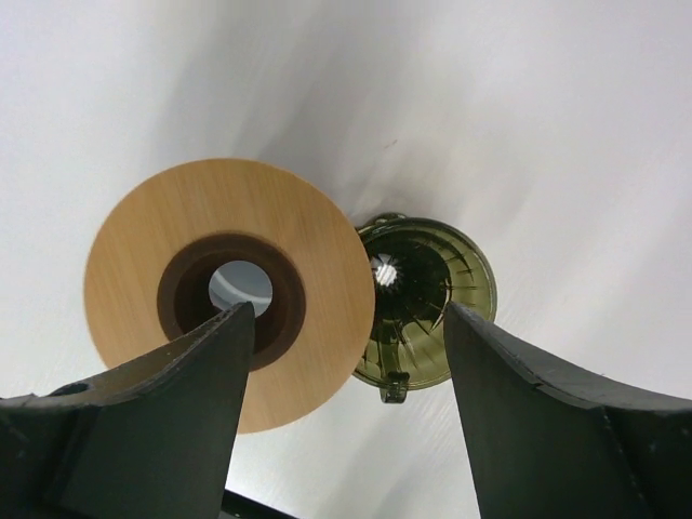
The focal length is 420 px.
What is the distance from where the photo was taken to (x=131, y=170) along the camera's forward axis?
302 millimetres

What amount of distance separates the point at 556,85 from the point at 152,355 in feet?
1.107

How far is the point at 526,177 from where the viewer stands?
33.0 centimetres

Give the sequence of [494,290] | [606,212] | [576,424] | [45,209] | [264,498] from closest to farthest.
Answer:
[576,424]
[494,290]
[45,209]
[606,212]
[264,498]

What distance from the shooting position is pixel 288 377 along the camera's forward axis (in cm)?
19.0

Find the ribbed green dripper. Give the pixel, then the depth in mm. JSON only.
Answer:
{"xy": [427, 303], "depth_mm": 312}

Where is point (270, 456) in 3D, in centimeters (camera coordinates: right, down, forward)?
(-6.8, 16.4, 35.7)

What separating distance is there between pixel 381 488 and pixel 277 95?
0.337 meters

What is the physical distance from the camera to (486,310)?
0.273 metres

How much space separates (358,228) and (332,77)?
0.365ft

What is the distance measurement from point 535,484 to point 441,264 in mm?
220

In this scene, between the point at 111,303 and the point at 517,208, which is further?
the point at 517,208

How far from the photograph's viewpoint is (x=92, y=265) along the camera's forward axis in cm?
17.6

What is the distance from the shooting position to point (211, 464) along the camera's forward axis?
0.104 metres

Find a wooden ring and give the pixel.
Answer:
(130, 260)

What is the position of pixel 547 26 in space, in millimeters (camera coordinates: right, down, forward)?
(145, -175, 309)

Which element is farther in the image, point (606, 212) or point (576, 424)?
point (606, 212)

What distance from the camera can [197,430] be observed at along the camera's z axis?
9.5 centimetres

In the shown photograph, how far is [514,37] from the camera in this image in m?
0.308
